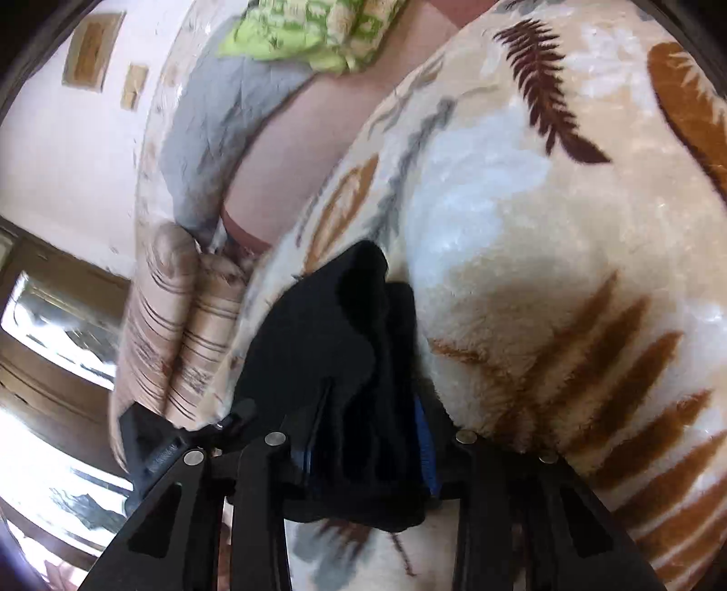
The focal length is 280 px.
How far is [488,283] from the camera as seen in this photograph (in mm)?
84

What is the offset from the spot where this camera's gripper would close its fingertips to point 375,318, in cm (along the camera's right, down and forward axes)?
(0.1, -3.4, 0.7)

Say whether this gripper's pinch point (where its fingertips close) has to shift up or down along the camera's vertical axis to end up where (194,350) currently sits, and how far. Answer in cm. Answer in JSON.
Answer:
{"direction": "down", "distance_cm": 5.0}

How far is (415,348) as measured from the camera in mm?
126

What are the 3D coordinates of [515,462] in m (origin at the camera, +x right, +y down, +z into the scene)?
(0.042, 0.043, 0.065)

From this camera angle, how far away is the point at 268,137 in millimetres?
440

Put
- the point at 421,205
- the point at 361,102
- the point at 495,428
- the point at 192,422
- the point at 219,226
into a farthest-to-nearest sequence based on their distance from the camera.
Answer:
the point at 219,226 → the point at 192,422 → the point at 361,102 → the point at 421,205 → the point at 495,428

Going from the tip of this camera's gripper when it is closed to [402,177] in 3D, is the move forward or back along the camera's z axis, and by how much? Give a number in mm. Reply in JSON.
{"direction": "forward", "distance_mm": 69}

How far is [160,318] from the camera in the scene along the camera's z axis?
46.4 centimetres

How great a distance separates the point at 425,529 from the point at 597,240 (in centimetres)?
13.4

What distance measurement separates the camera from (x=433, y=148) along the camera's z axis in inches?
5.87

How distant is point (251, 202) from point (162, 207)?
68.1 cm

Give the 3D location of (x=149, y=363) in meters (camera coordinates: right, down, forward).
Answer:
(-0.500, 0.113, 0.481)

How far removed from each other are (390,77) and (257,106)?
243 mm

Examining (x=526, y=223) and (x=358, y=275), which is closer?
(x=526, y=223)

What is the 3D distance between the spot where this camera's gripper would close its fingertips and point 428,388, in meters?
0.03

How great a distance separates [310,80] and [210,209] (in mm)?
418

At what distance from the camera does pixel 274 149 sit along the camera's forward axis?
45.9cm

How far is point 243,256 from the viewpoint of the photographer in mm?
713

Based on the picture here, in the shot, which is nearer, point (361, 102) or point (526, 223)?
point (526, 223)

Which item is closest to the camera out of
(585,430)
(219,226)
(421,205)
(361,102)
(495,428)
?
(585,430)

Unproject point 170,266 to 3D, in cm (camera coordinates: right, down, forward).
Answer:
(-39.3, -9.2, 44.3)

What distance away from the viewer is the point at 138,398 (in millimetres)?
503

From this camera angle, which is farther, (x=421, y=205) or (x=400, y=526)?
(x=421, y=205)

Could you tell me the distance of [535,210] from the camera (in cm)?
8.9

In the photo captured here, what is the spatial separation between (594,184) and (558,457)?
10.4cm

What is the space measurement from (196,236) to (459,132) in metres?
0.76
